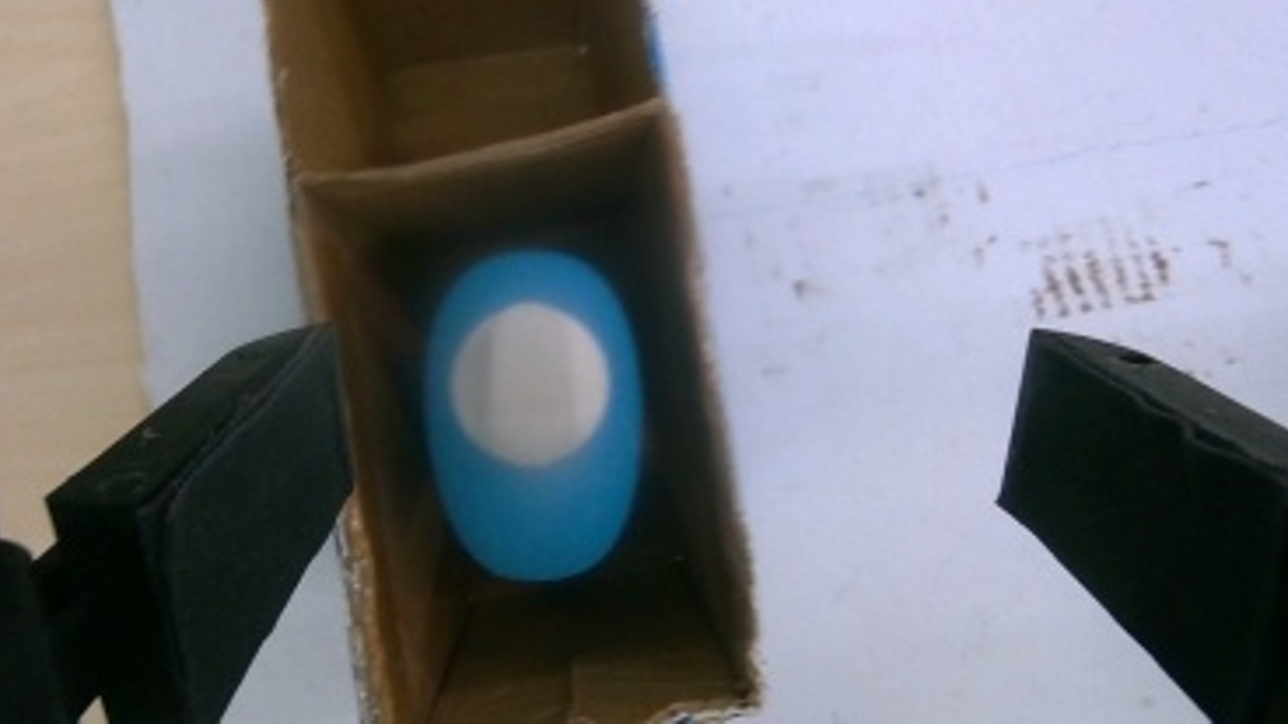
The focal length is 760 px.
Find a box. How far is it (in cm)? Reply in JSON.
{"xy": [477, 120], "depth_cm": 36.7}
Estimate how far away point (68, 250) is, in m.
0.361
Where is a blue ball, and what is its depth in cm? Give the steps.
Position in the image: (533, 410)
Opposite edges: (533, 253), (533, 578)
Apparent size = 578 - 253 = 325 px
Physical size: about 9.8 cm
Depth = focal length * physical size / apparent size = 760 * 9.8 / 325 = 22.9 cm
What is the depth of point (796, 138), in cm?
37.9
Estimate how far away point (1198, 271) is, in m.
0.383
